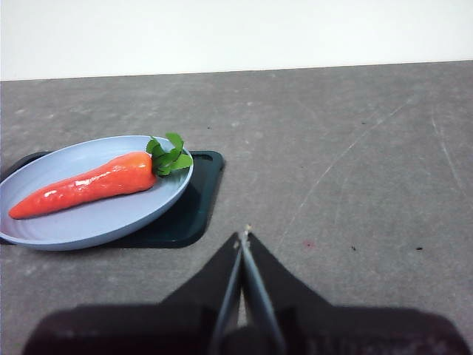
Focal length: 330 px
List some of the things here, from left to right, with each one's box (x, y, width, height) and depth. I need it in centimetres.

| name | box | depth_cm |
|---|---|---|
| light blue plate | [0, 135, 193, 116] | 31.5 |
| black tray | [2, 151, 222, 97] | 31.2 |

